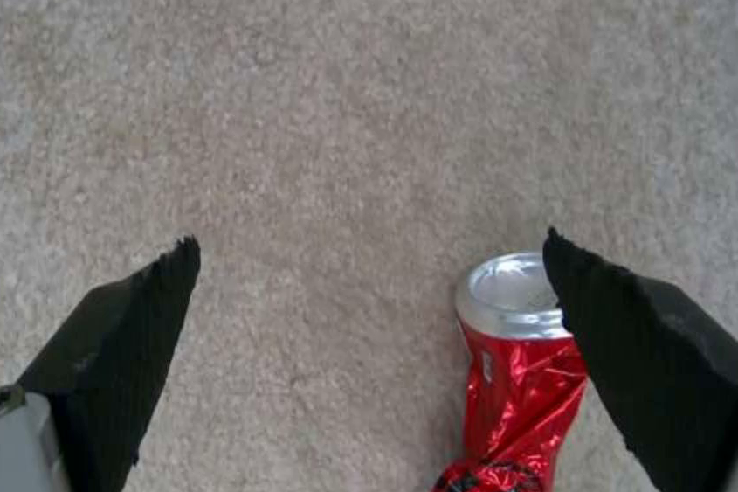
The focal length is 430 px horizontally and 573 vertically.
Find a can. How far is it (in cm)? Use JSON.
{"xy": [510, 386], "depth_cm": 16.2}
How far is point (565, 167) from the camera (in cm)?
20.2
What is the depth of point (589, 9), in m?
0.197
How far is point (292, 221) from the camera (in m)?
0.175
